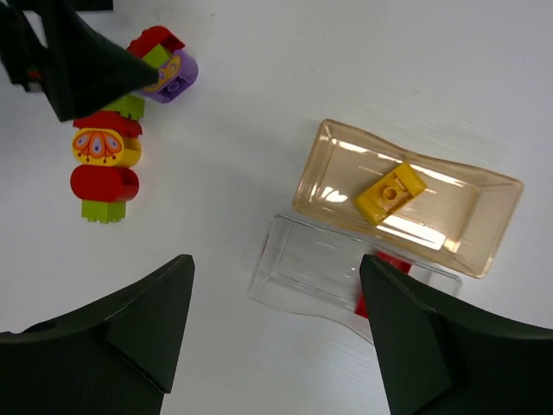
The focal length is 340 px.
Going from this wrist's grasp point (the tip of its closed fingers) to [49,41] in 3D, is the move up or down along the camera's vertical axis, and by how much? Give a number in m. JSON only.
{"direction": "up", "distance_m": 0.122}

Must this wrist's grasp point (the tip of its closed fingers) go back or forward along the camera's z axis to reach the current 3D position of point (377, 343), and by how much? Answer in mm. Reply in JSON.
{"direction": "back", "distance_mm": 24}

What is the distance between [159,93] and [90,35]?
5.38 inches

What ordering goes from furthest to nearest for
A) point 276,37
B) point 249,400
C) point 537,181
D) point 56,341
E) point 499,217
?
point 249,400 > point 276,37 > point 537,181 > point 499,217 > point 56,341

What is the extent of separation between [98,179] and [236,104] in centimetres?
16.6

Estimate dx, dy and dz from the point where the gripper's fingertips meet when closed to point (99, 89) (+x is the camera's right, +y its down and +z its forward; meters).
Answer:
(-0.134, -0.113, 0.102)

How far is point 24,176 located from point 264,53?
1.075ft

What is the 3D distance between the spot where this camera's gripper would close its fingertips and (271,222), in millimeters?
205

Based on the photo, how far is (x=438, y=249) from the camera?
32.3 centimetres

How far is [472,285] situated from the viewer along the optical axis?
1.049 feet

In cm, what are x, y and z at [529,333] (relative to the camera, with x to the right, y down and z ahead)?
(4.6, 2.3, 6.2)

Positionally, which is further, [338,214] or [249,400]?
[249,400]

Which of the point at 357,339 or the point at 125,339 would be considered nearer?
the point at 125,339

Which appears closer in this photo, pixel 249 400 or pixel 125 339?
pixel 125 339

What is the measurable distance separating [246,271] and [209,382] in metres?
0.135

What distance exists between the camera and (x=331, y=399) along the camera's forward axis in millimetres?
352

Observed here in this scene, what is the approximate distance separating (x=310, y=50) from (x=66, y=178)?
315 millimetres

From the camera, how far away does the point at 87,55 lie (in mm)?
223

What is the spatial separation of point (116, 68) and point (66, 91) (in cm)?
4.2

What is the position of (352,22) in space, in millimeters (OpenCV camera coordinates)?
(68, -183, 327)

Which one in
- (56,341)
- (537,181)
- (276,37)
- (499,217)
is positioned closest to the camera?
(56,341)

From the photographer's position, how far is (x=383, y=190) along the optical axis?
0.311m

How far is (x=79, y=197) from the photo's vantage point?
36.1 centimetres

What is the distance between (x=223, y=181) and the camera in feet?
1.188

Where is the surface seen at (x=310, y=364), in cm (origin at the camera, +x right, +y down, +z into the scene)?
(2.9, 16.0, 35.5)

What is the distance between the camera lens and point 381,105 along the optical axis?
0.327 m

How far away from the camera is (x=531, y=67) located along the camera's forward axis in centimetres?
30.0
